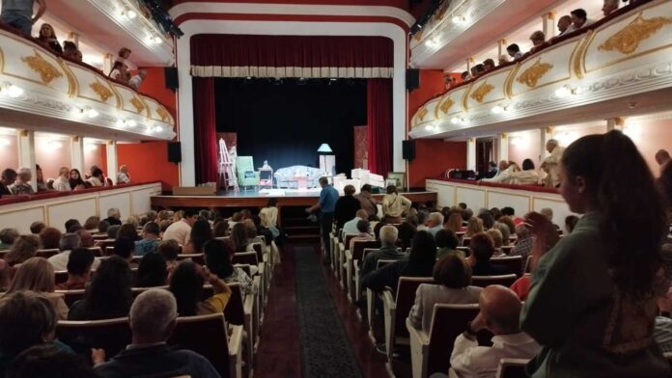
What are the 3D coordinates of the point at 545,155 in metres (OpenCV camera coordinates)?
(4.34, -0.69, 9.55)

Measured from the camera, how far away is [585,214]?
1.04 meters

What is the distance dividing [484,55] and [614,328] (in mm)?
12527

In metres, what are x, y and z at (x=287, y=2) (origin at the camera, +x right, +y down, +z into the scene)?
(-1.29, -4.95, 12.16)

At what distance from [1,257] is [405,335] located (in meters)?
3.10

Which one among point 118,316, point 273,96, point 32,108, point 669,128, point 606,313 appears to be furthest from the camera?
point 273,96

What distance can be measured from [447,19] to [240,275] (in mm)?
9275

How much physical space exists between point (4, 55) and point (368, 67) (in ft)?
30.0

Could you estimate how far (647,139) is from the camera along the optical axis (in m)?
9.56

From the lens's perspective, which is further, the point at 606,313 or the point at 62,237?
the point at 62,237

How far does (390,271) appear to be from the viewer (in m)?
3.30

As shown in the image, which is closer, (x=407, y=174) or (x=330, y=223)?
(x=330, y=223)

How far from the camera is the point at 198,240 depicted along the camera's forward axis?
3.99 meters

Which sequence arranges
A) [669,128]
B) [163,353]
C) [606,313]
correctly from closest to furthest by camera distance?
[606,313], [163,353], [669,128]

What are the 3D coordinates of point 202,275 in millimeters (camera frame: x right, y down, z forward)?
(-674, 436, 2316)

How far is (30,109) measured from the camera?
565 centimetres

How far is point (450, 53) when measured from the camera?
11.7m

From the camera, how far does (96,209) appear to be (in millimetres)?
7875

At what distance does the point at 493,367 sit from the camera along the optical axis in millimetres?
1667

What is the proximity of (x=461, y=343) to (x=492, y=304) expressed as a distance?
0.37m

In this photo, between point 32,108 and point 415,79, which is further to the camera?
point 415,79

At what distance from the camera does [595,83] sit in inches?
218

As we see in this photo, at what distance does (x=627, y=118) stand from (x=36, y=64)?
9.58 metres
